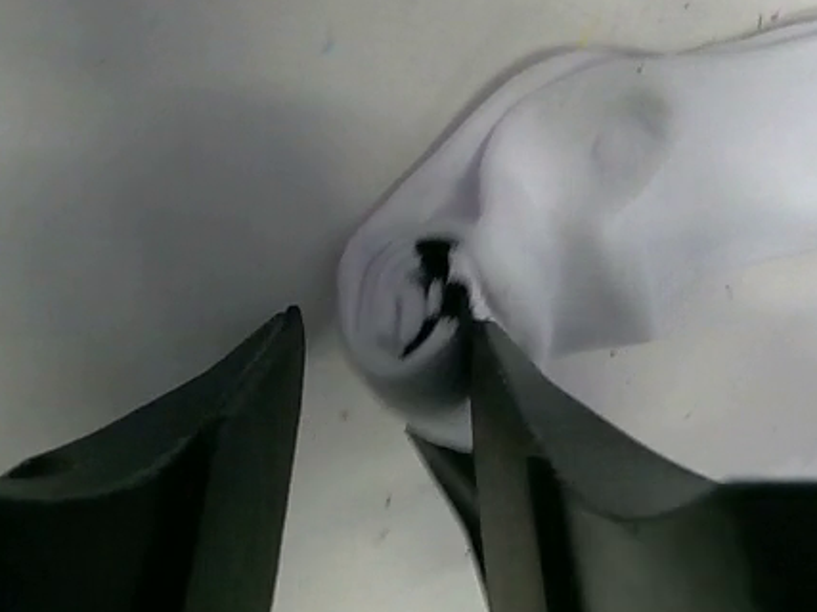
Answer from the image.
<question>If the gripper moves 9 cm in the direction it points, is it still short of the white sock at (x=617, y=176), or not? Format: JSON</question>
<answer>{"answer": false}</answer>
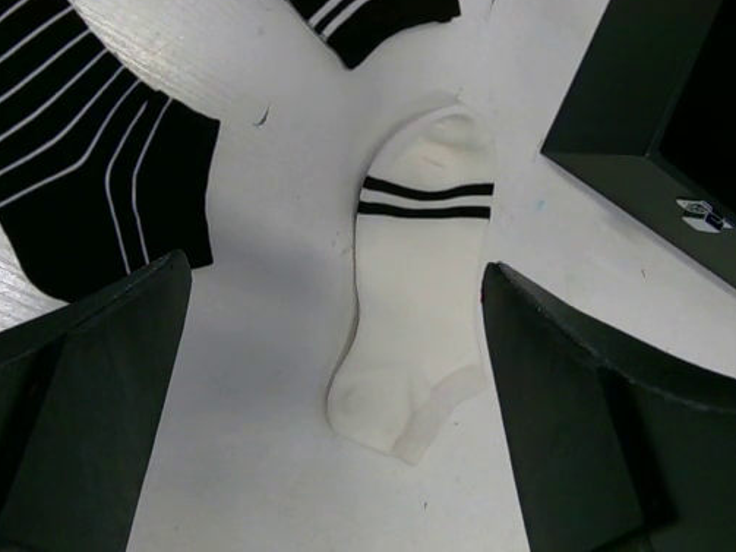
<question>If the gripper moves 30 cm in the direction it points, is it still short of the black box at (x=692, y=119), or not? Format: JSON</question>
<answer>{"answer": false}</answer>
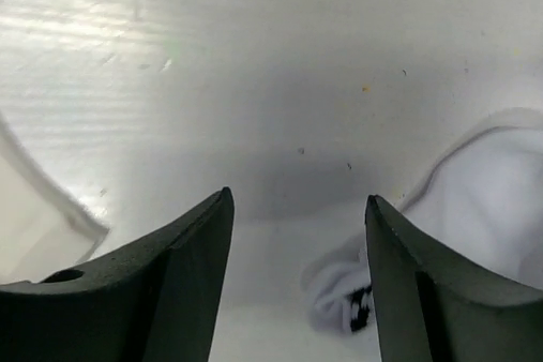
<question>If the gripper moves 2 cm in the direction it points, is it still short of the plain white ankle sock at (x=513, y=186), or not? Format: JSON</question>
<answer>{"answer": true}</answer>
